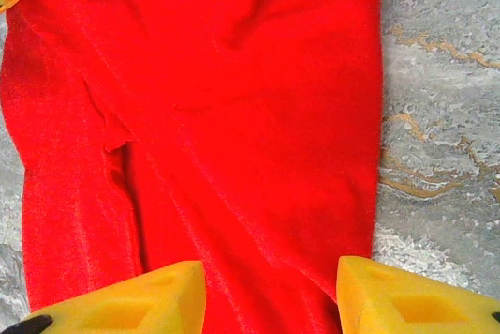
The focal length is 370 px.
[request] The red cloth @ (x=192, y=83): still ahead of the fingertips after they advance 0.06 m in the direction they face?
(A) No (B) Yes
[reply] B
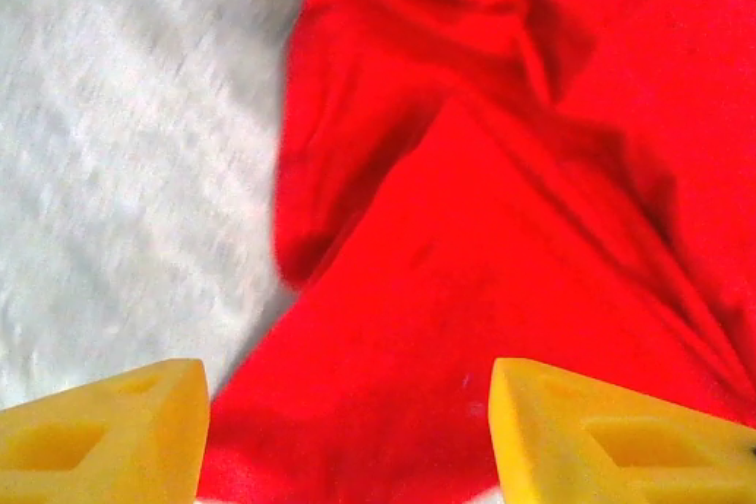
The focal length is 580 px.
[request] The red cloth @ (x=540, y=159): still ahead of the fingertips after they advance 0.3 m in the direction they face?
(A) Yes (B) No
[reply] B
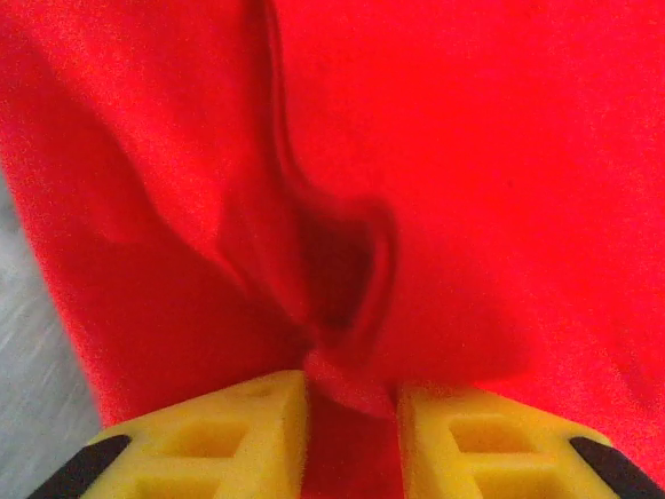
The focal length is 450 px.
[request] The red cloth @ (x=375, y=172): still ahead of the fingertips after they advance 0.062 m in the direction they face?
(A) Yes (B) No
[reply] B
